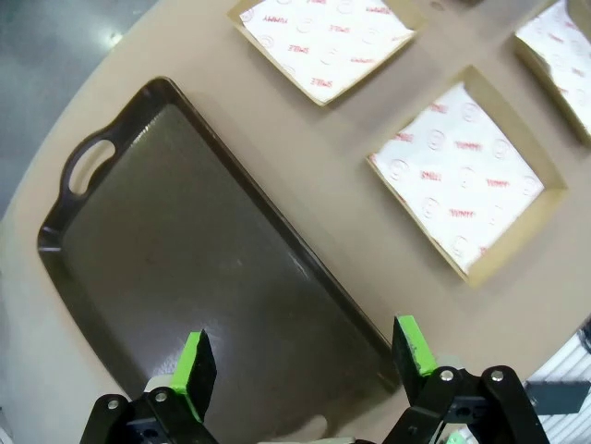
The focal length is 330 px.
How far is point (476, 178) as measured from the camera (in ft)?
0.874

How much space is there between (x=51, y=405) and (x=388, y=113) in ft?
2.158

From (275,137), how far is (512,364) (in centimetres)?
32.5

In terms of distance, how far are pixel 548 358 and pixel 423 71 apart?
0.316 metres

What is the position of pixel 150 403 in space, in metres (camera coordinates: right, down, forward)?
(-0.047, 0.057, 0.091)

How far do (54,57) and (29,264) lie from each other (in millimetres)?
1469

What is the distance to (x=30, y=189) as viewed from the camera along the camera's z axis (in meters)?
0.378

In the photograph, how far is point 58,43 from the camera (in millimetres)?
1201

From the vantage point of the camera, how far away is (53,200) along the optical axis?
365mm

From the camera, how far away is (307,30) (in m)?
0.285

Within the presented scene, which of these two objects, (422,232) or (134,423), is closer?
(134,423)

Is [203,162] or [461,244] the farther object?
[203,162]

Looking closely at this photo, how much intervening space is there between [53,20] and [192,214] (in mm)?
1873

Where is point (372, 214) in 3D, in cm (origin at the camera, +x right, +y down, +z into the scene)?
(6.8, -1.1, 28.7)

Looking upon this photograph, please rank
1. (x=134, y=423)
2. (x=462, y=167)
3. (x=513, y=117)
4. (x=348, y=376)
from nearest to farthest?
(x=134, y=423) < (x=513, y=117) < (x=462, y=167) < (x=348, y=376)

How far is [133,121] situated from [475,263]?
37.0cm

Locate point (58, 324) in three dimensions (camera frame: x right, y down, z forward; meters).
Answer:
(-0.335, 0.138, 0.376)

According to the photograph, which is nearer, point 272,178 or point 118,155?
point 272,178

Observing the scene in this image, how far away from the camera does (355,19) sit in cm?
27.6

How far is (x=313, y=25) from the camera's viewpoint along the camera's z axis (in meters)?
0.284

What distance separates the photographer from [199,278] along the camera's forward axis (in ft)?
1.047

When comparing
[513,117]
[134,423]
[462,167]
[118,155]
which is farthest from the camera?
[118,155]

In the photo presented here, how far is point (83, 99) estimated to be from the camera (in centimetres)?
34.9
